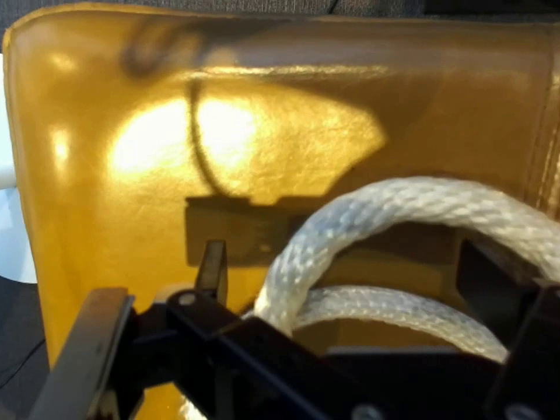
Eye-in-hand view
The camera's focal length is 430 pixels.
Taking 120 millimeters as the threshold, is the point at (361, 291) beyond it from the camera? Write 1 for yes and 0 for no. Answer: 1
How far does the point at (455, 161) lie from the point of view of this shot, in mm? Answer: Looks like 168 millimeters.
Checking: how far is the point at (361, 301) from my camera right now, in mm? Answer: Around 178 millimeters.
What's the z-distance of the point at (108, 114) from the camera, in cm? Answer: I'd say 18.7 centimeters.
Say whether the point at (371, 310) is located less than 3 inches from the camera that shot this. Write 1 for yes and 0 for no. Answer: 0
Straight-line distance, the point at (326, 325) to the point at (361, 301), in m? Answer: Estimated: 0.024 meters.
